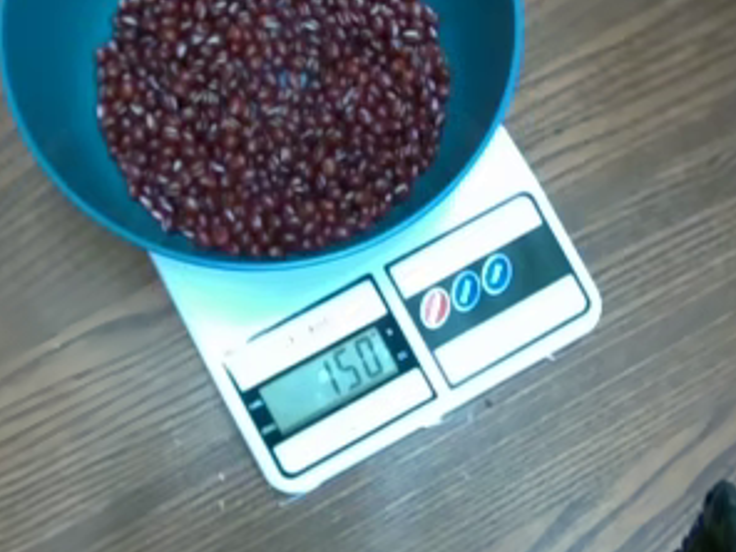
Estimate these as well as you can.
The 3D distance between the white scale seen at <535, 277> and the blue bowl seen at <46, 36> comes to 21 centimeters.
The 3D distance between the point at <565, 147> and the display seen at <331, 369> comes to 14 centimeters.
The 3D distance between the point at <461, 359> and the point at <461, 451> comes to 4 centimeters.
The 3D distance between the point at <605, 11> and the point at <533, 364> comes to 17 centimeters.
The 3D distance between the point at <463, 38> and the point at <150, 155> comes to 12 centimeters.
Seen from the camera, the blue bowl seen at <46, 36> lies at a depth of 27 centimeters.
